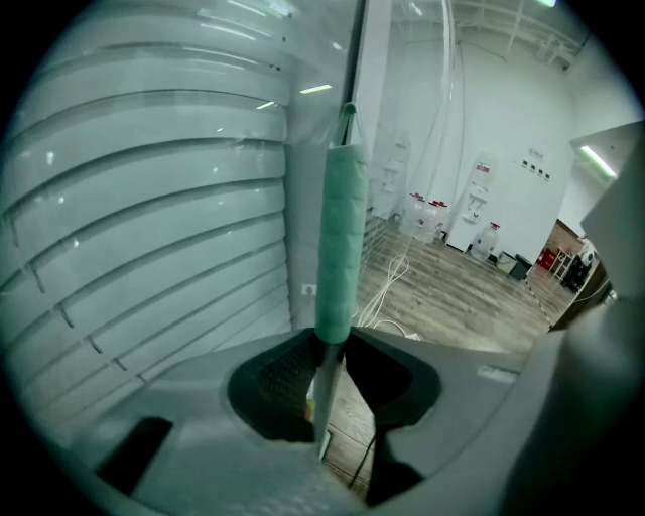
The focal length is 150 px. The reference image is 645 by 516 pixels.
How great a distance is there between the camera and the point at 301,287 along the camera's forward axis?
0.502 ft

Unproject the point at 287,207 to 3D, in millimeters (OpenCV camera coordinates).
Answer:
(-30, -35, 111)

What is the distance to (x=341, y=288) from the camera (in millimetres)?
76

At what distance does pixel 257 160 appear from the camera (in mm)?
76

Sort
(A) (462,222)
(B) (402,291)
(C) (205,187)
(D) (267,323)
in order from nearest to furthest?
1. (C) (205,187)
2. (D) (267,323)
3. (B) (402,291)
4. (A) (462,222)

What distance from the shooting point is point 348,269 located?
74 millimetres

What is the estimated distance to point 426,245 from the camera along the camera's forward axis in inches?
66.28

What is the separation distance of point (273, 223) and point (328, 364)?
108mm

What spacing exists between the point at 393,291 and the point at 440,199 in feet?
5.556

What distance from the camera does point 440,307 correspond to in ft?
2.842

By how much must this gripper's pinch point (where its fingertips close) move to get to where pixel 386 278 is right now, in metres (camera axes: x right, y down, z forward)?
(0.416, 0.127, 0.931)

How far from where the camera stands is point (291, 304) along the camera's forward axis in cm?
17.4

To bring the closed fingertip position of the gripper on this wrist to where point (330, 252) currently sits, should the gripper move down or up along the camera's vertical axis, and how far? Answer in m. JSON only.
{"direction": "up", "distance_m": 0.054}

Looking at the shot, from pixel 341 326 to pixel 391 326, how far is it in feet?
2.706

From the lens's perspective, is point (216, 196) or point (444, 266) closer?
point (216, 196)

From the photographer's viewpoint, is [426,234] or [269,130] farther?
[426,234]

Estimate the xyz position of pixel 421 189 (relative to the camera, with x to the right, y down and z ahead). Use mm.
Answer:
(1132, -762, 1579)

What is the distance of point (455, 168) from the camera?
1.516m

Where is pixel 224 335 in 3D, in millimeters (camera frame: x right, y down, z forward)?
(-86, 69, 105)

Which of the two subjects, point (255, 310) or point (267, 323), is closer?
point (255, 310)

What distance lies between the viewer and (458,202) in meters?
1.639

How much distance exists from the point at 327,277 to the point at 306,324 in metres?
0.140

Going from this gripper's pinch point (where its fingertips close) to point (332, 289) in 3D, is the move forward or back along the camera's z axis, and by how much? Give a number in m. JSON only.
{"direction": "back", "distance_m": 0.033}

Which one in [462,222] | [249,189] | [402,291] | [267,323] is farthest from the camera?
[462,222]

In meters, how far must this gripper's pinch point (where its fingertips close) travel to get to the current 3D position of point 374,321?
0.767

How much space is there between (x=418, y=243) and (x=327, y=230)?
1991 millimetres

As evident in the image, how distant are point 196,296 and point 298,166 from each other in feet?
0.354
